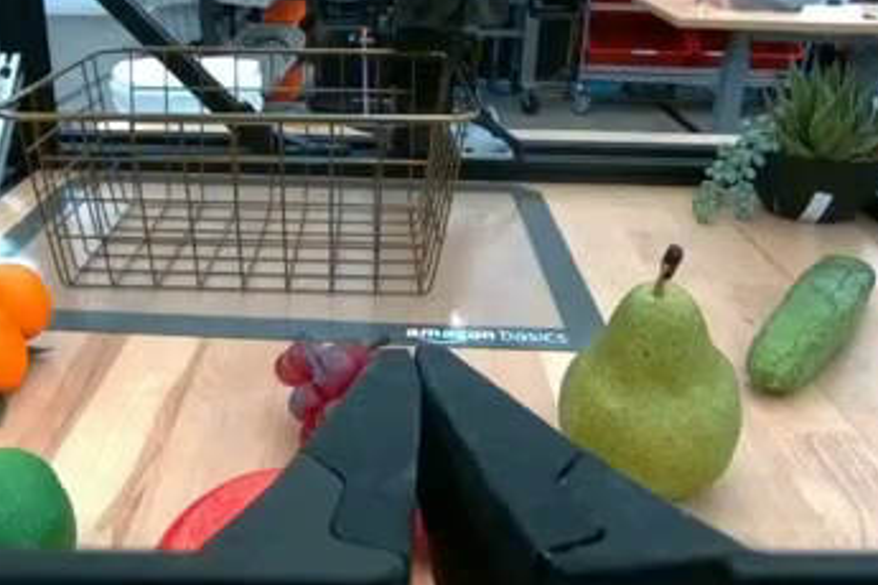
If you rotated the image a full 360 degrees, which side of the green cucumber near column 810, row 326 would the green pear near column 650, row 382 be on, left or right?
left
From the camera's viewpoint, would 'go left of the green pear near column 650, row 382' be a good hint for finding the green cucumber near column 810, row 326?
no
